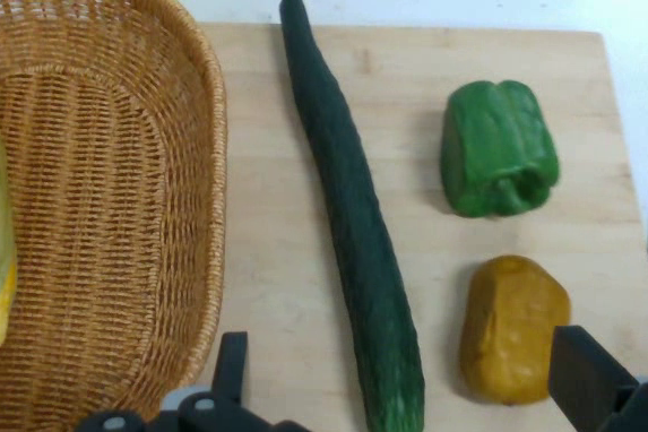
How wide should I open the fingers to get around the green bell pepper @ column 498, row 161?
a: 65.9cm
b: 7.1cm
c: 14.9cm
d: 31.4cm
b
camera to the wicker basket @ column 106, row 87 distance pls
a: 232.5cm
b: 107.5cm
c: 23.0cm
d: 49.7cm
d
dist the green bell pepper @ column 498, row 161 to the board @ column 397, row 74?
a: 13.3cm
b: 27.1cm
a
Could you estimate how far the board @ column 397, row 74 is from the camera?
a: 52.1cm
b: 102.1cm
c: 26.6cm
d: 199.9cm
a
